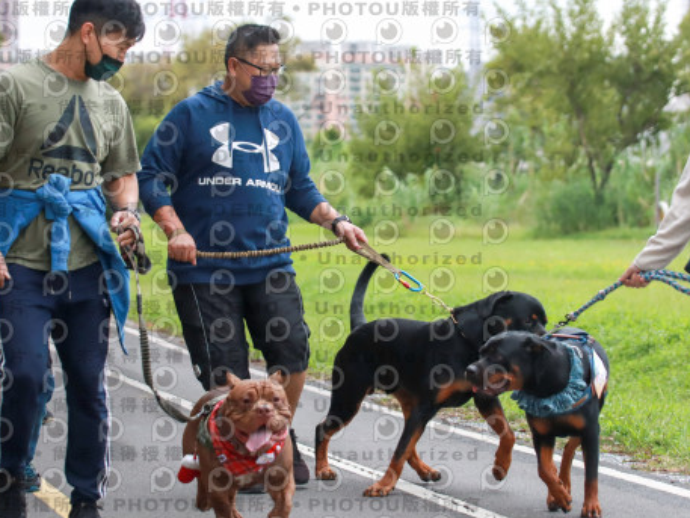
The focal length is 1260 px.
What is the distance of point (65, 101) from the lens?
5.37m

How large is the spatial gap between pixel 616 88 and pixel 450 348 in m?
33.1

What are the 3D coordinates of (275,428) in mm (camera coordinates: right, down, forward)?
(-286, 696, 5185)

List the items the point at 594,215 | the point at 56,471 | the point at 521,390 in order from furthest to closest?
1. the point at 594,215
2. the point at 56,471
3. the point at 521,390

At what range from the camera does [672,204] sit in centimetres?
565

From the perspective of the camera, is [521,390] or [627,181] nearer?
[521,390]

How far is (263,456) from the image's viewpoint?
5252 mm

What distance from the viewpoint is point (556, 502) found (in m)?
6.07

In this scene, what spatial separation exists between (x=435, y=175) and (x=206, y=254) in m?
30.8

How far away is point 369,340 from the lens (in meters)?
6.75

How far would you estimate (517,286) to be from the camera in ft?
60.0

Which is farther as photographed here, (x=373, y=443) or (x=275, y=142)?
(x=373, y=443)

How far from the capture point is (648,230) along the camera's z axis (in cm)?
3406

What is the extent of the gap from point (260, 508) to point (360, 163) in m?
32.1

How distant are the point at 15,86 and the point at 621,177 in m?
33.2

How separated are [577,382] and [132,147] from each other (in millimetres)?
2315

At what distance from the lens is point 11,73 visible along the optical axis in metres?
5.29

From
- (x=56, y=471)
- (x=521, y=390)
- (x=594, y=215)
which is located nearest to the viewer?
(x=521, y=390)

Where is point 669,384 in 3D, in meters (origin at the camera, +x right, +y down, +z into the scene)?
(2.77, 1.07, 10.75)

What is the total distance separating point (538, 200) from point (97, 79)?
31.8 metres

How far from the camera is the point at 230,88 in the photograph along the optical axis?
653 centimetres

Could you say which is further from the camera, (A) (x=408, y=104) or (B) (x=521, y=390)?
(A) (x=408, y=104)

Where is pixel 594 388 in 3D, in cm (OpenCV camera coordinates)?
(117, 61, 592)
